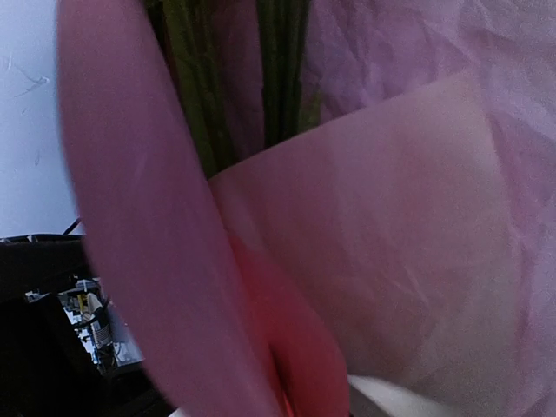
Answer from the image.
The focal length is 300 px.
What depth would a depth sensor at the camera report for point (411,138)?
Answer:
~70 mm
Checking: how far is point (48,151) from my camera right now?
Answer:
~469 mm
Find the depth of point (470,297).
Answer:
~59 mm
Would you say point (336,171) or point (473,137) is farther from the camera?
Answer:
point (336,171)
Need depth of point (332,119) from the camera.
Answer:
~88 mm
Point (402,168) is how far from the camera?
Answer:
~72 mm
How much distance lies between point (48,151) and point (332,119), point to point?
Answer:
~634 mm
